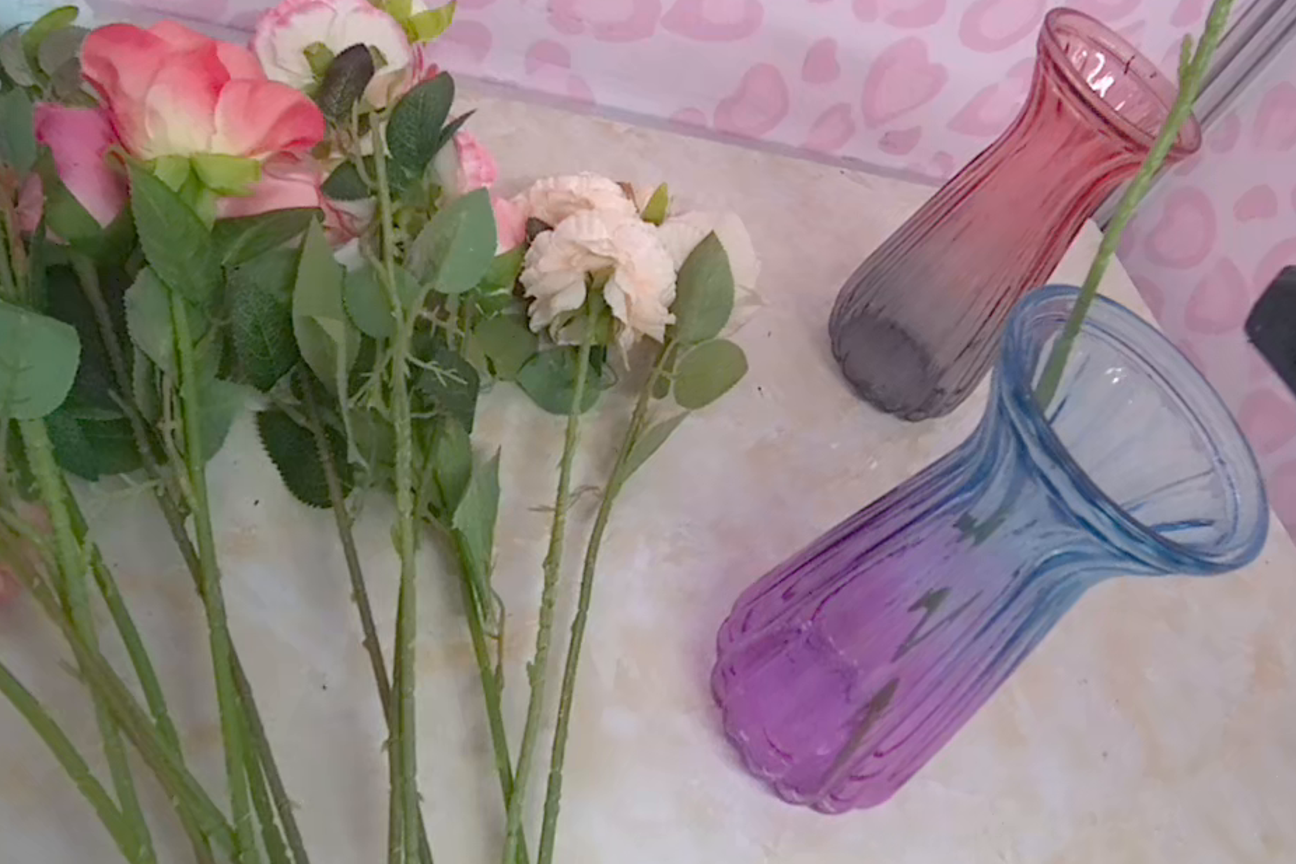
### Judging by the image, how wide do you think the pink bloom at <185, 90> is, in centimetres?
About 4.6 cm.

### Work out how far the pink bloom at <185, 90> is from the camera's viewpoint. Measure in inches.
About 14.5 in.

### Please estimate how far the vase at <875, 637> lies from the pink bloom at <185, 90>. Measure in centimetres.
About 33.3 cm.

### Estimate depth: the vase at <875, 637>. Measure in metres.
About 0.347 m.

